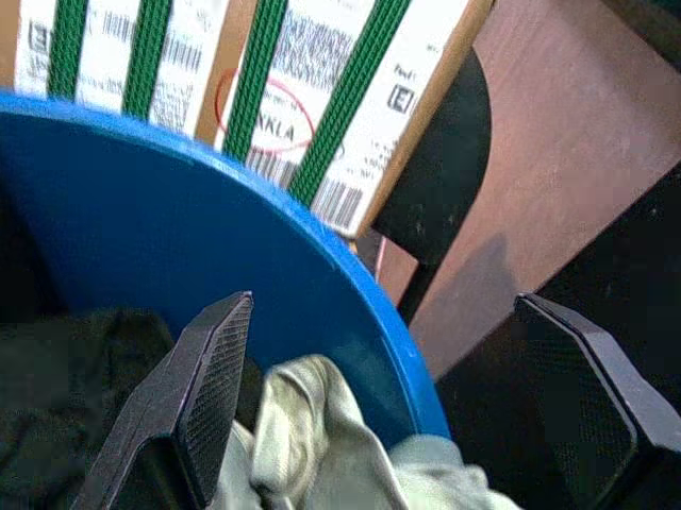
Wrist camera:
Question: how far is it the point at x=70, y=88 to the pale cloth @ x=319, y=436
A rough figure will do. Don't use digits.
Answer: Twenty-two centimetres.

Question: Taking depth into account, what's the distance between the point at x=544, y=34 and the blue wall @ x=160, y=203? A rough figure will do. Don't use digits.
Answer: Fifty-five centimetres.

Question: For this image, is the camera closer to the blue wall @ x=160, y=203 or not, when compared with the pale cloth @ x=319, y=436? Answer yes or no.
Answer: No.

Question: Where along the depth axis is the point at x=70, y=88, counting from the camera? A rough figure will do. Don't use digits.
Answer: Twenty-three centimetres.

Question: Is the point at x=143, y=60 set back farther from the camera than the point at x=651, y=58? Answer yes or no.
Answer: No.

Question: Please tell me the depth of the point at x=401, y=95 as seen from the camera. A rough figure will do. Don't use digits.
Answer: Twenty-three centimetres.

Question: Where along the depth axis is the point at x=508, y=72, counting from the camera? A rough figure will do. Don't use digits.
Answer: Sixty-four centimetres.

